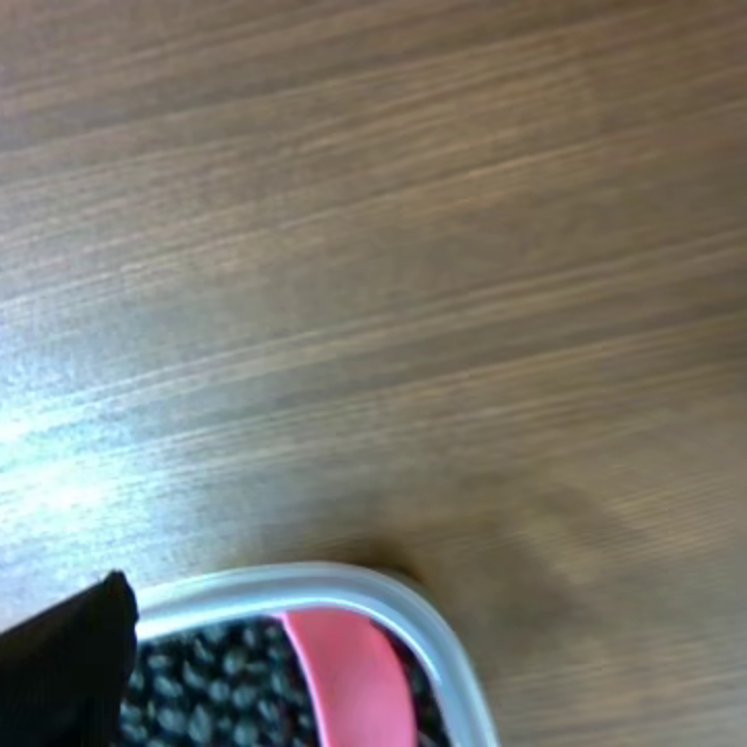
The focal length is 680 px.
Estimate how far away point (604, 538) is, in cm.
25.3
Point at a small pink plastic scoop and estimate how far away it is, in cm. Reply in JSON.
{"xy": [347, 654], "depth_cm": 21.3}
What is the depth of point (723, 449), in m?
0.249
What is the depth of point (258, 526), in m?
0.266
